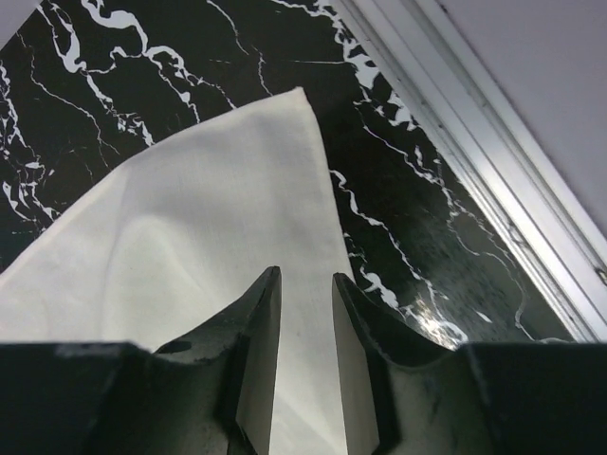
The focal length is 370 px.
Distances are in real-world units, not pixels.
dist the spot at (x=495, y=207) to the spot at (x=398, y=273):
7.3 centimeters
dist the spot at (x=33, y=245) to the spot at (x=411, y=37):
31.7 centimeters
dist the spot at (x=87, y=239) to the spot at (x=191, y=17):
17.8 centimeters
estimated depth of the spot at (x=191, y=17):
24.2 centimeters
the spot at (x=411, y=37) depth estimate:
22.1 centimeters
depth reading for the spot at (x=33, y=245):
29.3 centimeters
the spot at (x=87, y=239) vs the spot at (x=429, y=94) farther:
The spot at (x=87, y=239)
